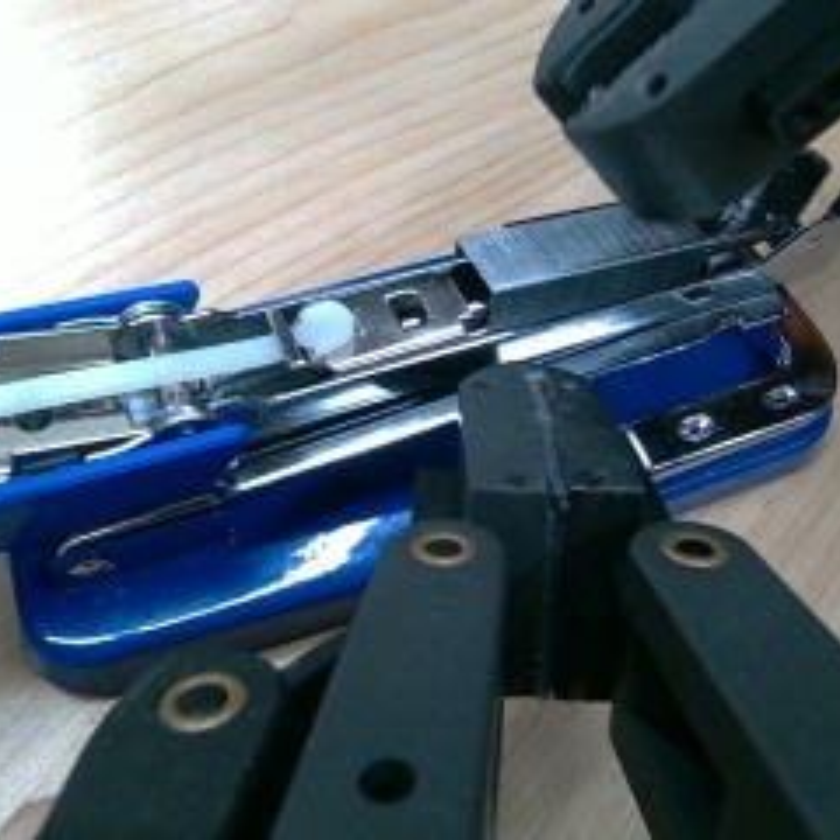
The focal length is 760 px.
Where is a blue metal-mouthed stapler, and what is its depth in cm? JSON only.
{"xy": [162, 446], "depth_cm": 8.4}
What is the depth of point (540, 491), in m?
0.063
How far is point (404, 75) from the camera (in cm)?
18.6
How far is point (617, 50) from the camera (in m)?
0.101
